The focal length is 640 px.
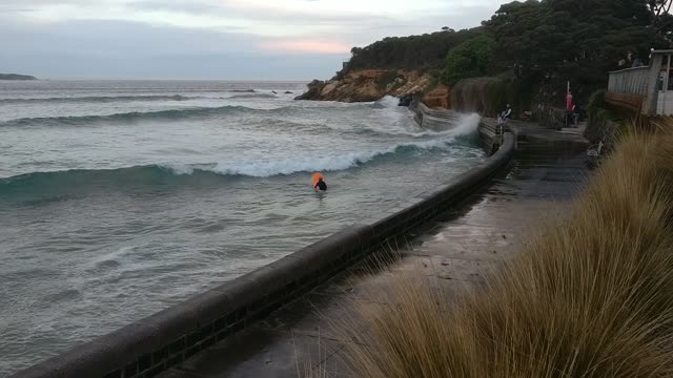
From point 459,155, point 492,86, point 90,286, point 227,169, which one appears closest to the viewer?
point 90,286

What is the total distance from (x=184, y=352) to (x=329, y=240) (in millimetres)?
2703

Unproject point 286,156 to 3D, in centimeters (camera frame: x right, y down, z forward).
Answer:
(-222, -142, 2850)

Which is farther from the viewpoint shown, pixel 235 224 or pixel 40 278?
pixel 235 224

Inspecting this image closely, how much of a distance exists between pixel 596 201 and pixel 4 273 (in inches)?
324

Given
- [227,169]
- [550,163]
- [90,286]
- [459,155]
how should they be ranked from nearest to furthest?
[90,286] < [550,163] < [227,169] < [459,155]

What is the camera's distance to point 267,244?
36.6 feet

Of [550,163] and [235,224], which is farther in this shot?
[550,163]

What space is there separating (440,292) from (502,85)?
37631 mm

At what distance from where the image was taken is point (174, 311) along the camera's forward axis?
5.06 metres

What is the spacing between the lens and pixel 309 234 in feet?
39.1

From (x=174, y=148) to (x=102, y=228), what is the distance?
19130 mm

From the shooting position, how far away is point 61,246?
1151 cm

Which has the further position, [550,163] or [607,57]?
[607,57]

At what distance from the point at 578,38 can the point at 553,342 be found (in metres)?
33.4

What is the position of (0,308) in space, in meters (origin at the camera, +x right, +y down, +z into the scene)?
(-4.10, 1.45, 7.82)

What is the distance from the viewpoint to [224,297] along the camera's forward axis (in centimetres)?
541

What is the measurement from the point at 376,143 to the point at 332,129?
1087cm

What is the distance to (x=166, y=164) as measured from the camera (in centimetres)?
2325

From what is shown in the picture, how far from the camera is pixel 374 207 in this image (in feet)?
50.7

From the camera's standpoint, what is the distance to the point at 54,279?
9.06 metres

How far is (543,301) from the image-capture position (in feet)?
10.7

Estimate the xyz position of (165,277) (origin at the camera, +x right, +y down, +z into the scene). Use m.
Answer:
(-2.39, 1.24, 8.99)
